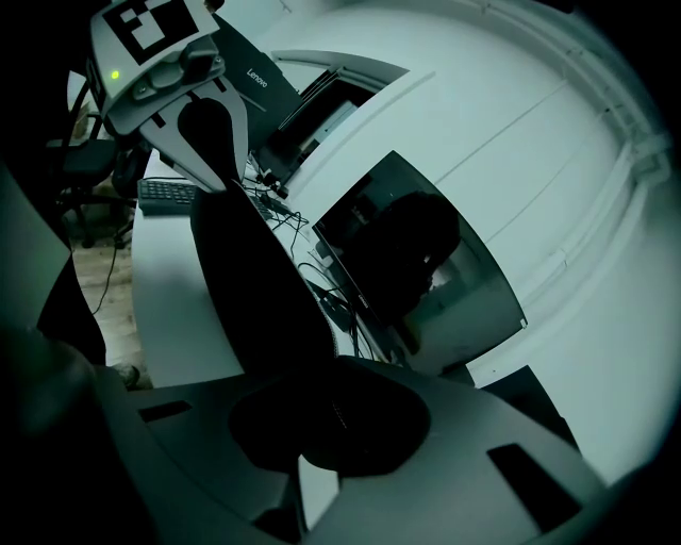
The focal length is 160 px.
Estimate the distance between the camera and the spot at (303, 197).
0.795 m
How far is the spot at (462, 345) from me, looking through this camera?
0.343 m
camera distance: the spot at (219, 324) less than the spot at (349, 353)?
yes
Calculate the distance from the spot at (462, 345) to the spot at (349, 353).
0.311 m
Please determine how far apart the spot at (472, 357) and the spot at (380, 347) are.
0.304 m
Work out how far the spot at (472, 357) is from the camera's viewpoint.
0.328 m
